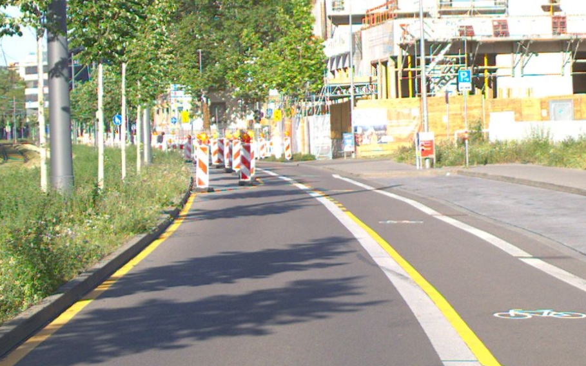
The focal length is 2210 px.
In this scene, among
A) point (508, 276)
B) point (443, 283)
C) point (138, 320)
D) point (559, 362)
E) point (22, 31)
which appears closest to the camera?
point (559, 362)

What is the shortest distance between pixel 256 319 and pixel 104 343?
214 cm

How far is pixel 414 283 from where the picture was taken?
21.7m

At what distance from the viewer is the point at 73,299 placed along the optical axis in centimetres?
1887

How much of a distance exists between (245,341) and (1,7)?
637 inches

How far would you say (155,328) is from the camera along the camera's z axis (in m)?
17.0

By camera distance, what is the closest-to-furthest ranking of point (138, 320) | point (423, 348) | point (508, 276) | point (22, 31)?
point (423, 348)
point (138, 320)
point (508, 276)
point (22, 31)

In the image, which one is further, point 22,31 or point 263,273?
point 22,31

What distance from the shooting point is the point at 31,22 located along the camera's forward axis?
31619 millimetres

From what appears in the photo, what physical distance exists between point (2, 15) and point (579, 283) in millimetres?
12285

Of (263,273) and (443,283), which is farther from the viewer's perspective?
(263,273)

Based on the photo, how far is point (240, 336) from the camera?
645 inches

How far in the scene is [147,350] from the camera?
15.3 meters

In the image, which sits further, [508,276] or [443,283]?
[508,276]

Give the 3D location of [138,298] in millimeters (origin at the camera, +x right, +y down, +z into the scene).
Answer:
(-1379, 1022, 19754)

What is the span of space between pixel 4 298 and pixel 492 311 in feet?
13.5

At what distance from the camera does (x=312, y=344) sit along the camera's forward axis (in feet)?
51.8

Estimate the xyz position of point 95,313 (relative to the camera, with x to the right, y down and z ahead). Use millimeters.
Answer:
(-1631, 1068, 18256)

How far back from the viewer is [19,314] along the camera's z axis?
16781 mm

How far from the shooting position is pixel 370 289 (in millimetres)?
20767

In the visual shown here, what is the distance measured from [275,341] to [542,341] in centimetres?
194

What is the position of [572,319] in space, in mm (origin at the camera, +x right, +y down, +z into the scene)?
(2254, 1093, 17814)

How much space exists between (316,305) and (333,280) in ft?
10.5
